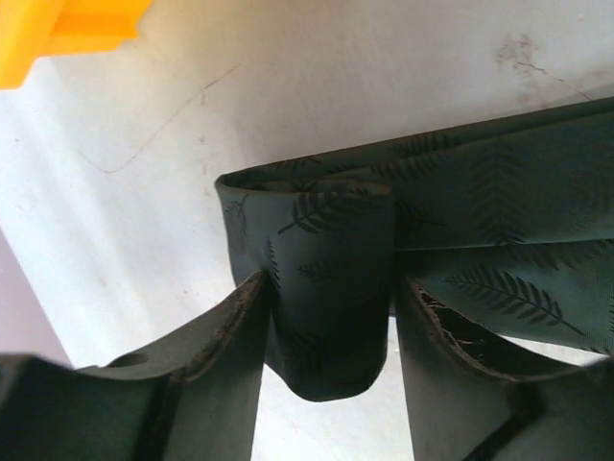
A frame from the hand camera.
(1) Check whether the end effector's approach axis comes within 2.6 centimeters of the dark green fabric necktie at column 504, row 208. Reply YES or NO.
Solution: NO
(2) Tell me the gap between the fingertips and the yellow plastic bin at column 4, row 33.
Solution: Approx. 14.8 centimeters
